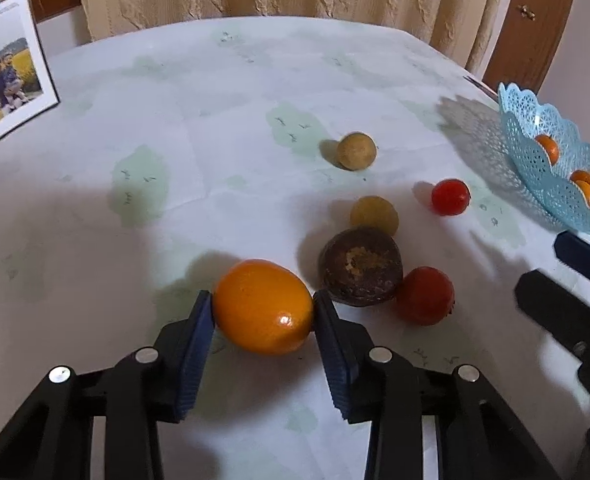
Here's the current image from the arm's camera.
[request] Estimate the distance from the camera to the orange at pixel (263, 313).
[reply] Somewhere near 4.1 inches.
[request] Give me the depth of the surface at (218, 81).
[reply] The depth is 10.0 inches.
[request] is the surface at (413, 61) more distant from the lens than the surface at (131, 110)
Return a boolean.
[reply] True
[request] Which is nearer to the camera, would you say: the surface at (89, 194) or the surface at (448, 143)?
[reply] I'd say the surface at (89, 194).
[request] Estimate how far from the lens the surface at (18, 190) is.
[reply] Approximately 6.0 inches.
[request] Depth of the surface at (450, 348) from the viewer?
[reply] The surface at (450, 348) sits about 5.4 inches away.
